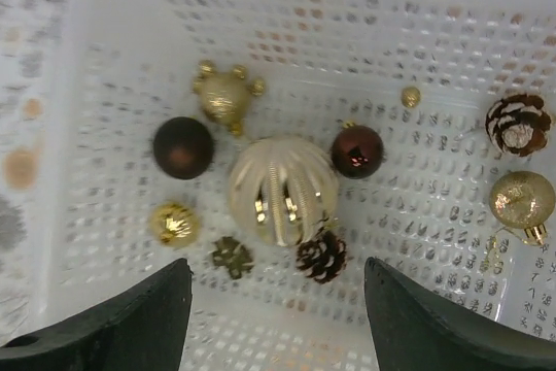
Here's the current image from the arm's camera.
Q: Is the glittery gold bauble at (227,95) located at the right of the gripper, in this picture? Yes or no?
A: no
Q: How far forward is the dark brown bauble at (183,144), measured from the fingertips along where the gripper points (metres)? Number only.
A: 0.145
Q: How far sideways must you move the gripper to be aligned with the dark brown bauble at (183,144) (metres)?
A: left 0.066
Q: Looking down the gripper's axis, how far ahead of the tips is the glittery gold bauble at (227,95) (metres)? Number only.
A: 0.173
